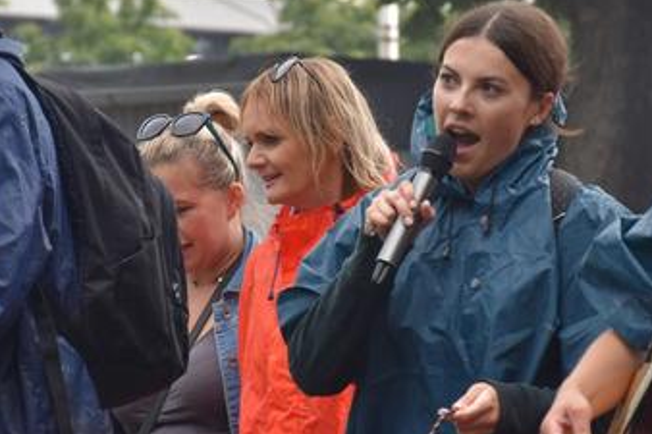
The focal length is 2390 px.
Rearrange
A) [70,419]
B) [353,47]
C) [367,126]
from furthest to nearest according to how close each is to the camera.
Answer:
[353,47]
[367,126]
[70,419]

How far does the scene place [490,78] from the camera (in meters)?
4.78

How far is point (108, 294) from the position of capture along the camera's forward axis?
4.56 meters

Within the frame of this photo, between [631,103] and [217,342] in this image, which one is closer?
[217,342]

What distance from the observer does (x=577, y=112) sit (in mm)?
18233

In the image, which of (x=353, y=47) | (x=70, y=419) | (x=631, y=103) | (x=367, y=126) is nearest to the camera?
(x=70, y=419)

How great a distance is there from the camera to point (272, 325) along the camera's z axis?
545 centimetres

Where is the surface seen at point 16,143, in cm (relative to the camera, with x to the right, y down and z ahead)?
(-56, -13, 437)

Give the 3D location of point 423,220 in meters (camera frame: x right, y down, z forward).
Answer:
(0.18, 0.01, 4.50)

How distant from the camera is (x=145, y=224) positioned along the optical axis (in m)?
4.66

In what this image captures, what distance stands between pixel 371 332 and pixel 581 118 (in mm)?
13583

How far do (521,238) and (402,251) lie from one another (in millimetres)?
264

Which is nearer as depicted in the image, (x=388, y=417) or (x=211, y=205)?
(x=388, y=417)

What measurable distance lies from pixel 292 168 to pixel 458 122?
36.6 inches

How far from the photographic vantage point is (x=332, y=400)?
5.36m

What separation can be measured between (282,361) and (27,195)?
118cm

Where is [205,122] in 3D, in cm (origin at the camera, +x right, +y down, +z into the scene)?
(-32, -25, 636)

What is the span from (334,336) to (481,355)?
0.93ft

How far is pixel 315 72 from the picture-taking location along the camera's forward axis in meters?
5.69

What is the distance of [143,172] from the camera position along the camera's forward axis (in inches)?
187

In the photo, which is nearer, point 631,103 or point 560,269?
point 560,269

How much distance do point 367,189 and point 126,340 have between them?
1142mm

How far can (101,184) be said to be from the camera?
458cm
